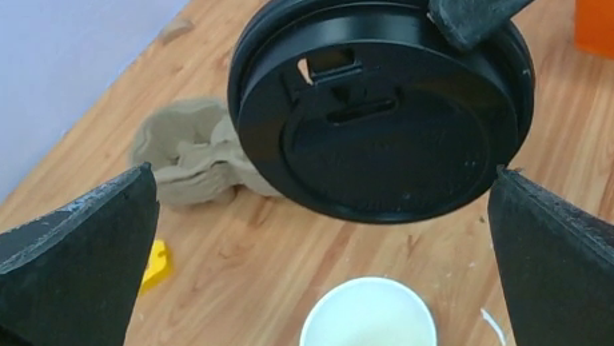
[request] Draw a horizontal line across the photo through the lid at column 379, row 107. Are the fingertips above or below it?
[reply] Below.
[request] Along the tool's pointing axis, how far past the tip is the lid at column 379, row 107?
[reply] 1.7 cm.
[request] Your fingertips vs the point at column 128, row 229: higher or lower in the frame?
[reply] Higher.
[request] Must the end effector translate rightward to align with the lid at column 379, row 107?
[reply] Yes.
